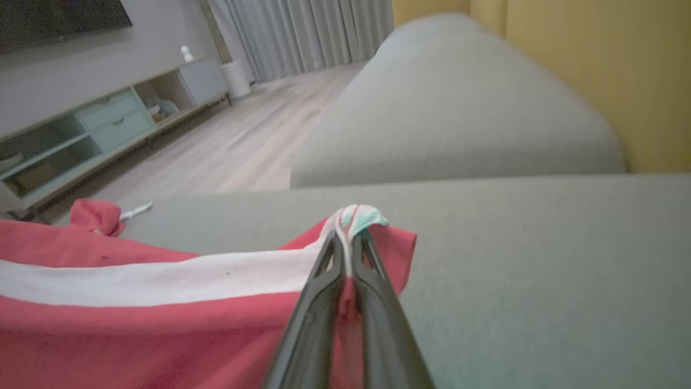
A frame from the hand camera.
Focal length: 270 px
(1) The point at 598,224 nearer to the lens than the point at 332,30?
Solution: yep
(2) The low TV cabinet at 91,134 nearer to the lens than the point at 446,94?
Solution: nope
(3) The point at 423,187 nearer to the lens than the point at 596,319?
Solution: nope
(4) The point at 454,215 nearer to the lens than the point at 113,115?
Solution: yep
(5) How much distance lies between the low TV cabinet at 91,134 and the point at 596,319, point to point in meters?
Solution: 2.411 metres
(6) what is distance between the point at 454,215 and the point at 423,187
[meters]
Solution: 0.060 metres
